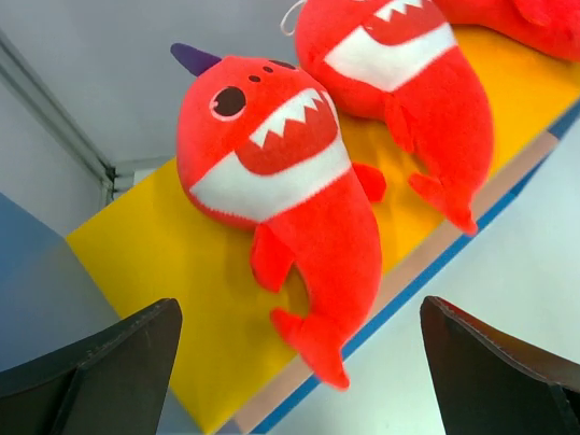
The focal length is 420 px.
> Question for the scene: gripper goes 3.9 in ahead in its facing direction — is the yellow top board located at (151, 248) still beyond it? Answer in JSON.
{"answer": true}
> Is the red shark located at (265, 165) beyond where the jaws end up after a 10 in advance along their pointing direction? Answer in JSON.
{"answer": false}
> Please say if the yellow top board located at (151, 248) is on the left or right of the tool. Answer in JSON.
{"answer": "left"}
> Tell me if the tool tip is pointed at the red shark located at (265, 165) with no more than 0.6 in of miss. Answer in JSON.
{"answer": false}
